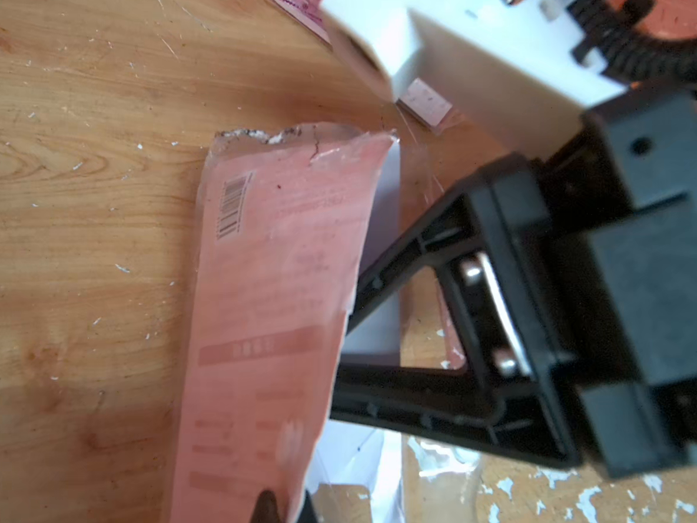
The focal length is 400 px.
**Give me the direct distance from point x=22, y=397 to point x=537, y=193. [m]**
0.174 m

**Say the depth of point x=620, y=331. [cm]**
8.4 cm

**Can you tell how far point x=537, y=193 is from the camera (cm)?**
9.7 cm

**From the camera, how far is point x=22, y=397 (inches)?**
4.9 in

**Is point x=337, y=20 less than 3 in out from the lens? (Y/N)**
N

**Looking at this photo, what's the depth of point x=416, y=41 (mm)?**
119 mm

